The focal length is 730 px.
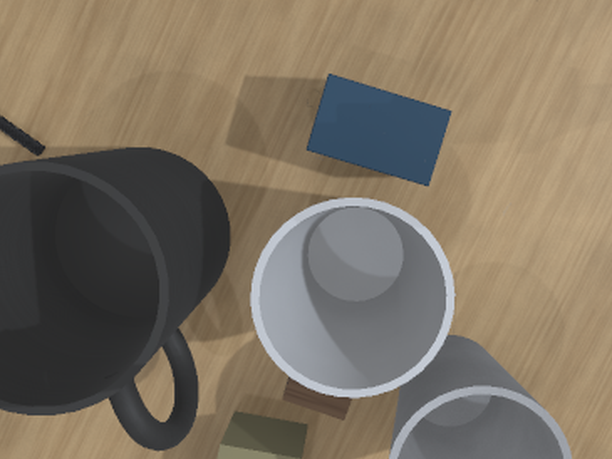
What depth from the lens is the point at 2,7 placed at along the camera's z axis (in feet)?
1.12

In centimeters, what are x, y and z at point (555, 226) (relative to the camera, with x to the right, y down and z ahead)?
(11.9, -0.1, 33.8)

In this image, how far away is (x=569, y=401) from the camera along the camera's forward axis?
0.35 metres

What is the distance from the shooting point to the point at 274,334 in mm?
272

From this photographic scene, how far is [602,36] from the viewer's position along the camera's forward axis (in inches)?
12.71

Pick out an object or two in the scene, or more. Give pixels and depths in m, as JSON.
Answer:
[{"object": "cup", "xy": [352, 297], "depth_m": 0.347}, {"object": "mug", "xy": [71, 283], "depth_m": 0.355}, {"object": "bolt", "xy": [2, 123], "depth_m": 0.344}, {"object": "block", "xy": [378, 129], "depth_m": 0.288}]

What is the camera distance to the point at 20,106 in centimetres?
34.9

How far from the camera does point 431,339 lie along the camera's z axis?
10.44 inches

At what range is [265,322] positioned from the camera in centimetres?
26.8

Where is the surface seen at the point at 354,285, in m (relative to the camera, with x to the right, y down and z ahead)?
(0.023, 0.026, 0.346)

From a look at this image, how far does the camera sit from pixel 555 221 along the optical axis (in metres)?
0.34
